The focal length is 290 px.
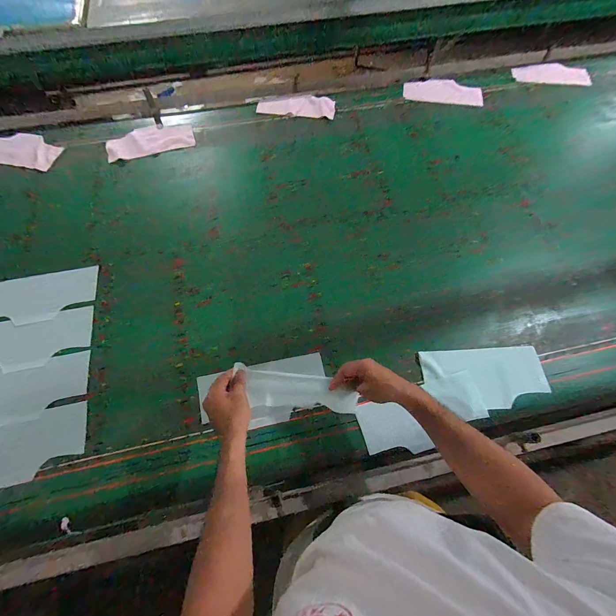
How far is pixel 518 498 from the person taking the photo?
399 mm

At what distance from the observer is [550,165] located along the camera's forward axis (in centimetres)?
127.1

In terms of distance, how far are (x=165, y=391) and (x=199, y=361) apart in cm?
10.1

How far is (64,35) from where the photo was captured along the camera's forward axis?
1.203 m

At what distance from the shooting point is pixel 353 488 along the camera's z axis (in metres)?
0.597

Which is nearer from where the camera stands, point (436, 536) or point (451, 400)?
point (436, 536)

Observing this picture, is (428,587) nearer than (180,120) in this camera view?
Yes

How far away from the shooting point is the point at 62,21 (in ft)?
3.787

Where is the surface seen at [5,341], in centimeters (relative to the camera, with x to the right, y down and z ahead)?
(-73.3, 8.1, 69.5)

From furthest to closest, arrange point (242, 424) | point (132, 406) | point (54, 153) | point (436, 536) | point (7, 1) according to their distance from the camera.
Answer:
1. point (7, 1)
2. point (54, 153)
3. point (132, 406)
4. point (242, 424)
5. point (436, 536)

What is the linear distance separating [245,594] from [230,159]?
1044mm

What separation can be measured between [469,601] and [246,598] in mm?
303

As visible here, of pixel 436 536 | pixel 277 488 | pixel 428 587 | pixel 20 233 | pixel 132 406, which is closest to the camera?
pixel 428 587

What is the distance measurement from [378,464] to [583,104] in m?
1.421

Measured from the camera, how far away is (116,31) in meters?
1.215

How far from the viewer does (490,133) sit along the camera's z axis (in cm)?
116.1

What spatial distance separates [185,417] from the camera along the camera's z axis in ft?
2.119

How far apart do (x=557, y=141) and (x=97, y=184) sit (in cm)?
172.3

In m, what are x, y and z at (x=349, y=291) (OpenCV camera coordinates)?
(0.115, -0.046, 0.801)

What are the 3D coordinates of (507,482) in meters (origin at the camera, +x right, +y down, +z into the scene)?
(0.286, 0.251, 0.412)

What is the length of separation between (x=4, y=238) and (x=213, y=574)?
97.9cm

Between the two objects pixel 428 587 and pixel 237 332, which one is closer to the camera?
pixel 428 587

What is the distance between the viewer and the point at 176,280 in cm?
76.6
